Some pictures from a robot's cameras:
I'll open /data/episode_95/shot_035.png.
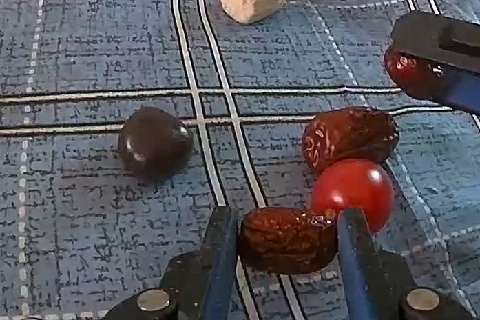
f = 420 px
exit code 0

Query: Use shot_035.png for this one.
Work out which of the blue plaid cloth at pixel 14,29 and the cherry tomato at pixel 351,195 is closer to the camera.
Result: The cherry tomato
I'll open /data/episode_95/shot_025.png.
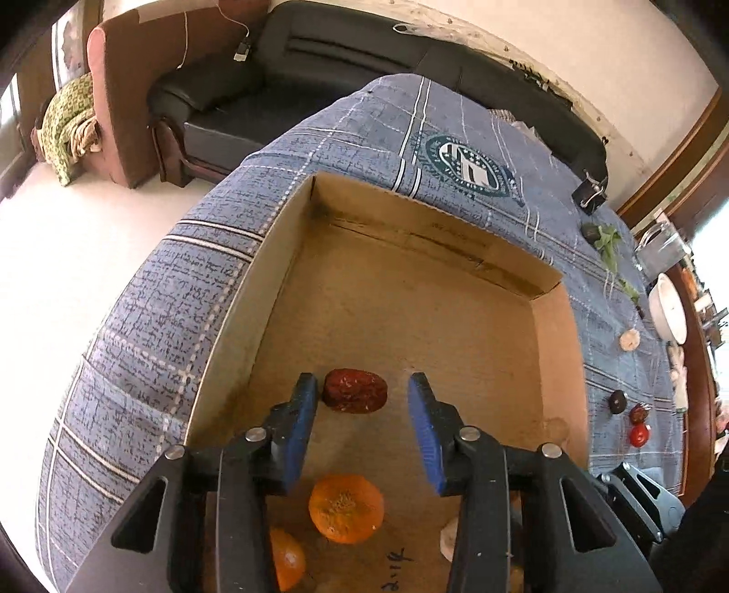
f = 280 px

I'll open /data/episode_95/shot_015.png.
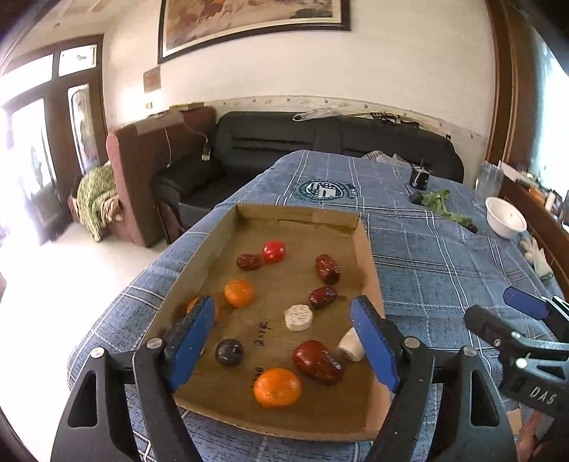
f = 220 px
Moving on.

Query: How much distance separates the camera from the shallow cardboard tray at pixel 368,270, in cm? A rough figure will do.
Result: ~25 cm
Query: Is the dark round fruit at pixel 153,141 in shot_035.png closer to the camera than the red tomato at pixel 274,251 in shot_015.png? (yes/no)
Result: Yes
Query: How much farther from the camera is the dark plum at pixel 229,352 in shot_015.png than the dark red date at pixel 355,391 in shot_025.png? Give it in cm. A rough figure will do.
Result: 5 cm
